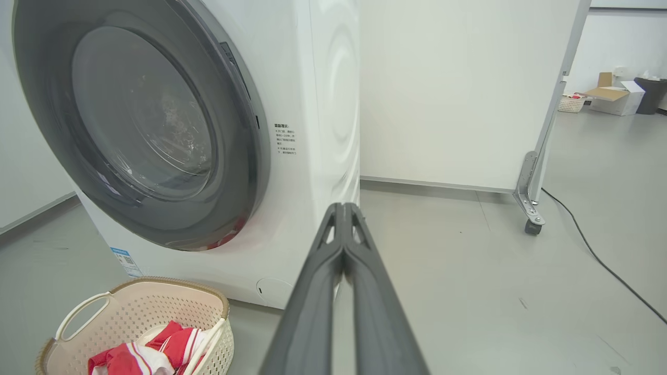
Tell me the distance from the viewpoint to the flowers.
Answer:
I can't find the flowers in this picture.
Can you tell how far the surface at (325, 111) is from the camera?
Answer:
~16.6 inches
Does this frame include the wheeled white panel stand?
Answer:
yes
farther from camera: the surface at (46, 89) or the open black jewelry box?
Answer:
I can't find the open black jewelry box in this picture.
